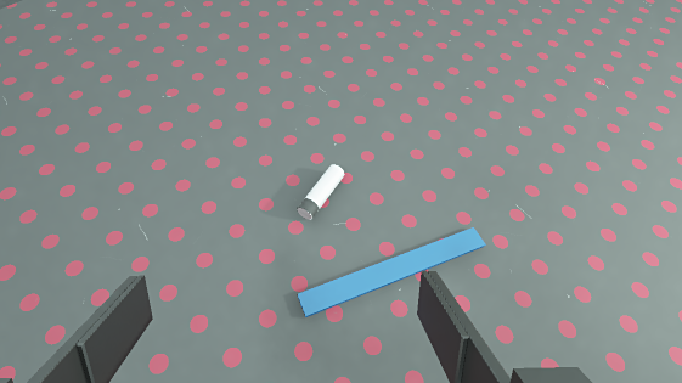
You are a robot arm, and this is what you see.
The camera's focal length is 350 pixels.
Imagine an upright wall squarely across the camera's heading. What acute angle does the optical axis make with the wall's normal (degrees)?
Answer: 55
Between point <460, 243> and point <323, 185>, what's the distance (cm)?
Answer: 11.3
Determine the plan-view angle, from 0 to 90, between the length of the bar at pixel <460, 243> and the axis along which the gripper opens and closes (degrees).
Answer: 21
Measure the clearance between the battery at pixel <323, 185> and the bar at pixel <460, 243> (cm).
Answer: 5.1
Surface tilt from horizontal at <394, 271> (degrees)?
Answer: 1
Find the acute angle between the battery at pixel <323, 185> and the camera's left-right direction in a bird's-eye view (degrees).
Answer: 60
